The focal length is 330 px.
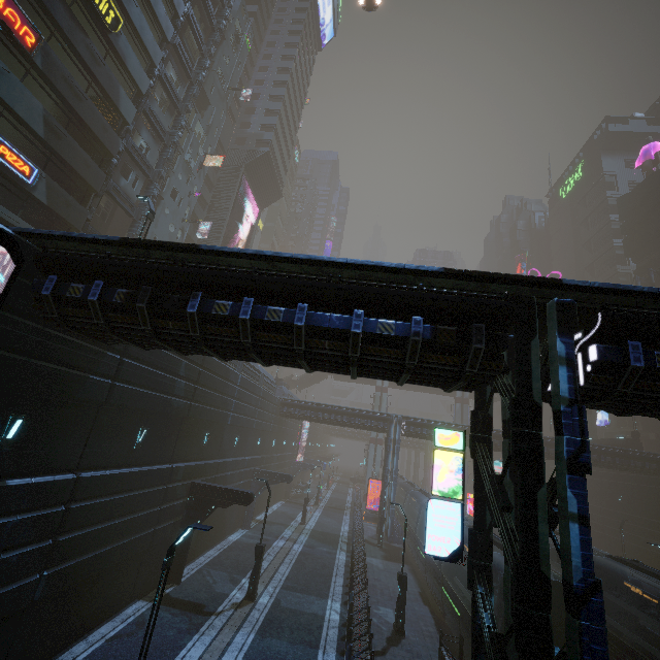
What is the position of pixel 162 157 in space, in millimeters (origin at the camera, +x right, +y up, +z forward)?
(-14861, 15319, 29266)

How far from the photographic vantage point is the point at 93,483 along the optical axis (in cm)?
1170

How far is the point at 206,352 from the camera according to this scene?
9.77 metres

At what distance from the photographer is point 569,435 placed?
651 cm

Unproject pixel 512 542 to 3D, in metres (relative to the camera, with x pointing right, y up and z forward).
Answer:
(3.63, -4.25, 6.59)

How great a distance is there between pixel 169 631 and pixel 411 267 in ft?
56.4

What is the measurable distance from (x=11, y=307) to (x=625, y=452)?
46289 millimetres

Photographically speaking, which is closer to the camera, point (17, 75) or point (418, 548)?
point (17, 75)

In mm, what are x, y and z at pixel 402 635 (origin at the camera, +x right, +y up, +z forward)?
(3492, -14687, 15852)

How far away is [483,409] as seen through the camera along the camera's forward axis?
30.3 feet

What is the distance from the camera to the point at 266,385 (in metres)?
32.5

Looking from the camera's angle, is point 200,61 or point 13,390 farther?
point 200,61

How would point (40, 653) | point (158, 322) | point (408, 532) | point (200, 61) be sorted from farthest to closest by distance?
1. point (200, 61)
2. point (408, 532)
3. point (40, 653)
4. point (158, 322)

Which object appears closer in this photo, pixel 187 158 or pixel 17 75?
pixel 17 75

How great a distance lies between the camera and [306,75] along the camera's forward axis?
60.8 m

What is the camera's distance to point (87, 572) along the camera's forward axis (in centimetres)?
1191

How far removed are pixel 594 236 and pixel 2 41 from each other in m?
93.3

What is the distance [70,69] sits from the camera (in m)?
19.2

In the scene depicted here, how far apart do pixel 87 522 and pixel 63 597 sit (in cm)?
245

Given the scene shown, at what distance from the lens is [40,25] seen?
1734cm

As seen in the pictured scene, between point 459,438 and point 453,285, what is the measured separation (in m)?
4.42

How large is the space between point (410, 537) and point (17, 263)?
1292 inches

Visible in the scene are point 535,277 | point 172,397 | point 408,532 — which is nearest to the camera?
point 535,277
